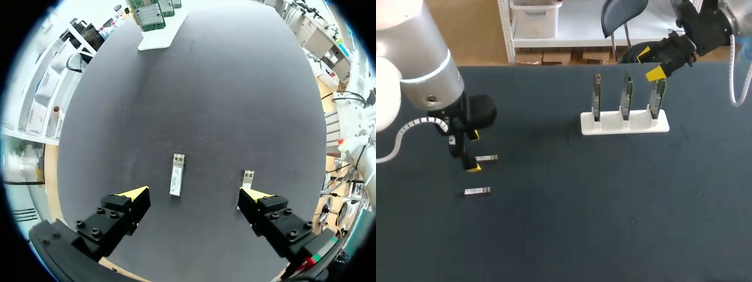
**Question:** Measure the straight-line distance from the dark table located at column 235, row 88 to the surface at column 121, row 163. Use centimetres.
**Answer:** 22 cm

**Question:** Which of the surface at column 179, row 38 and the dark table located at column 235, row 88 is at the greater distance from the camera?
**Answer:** The surface at column 179, row 38 is the farther one.

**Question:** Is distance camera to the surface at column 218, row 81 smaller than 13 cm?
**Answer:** No

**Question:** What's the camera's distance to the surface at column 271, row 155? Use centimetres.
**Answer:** The surface at column 271, row 155 sits about 16 cm away.

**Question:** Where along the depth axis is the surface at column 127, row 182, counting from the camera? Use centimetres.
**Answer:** I'd estimate 17 cm.

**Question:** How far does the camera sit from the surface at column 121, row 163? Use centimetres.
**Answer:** Looks like 17 cm.

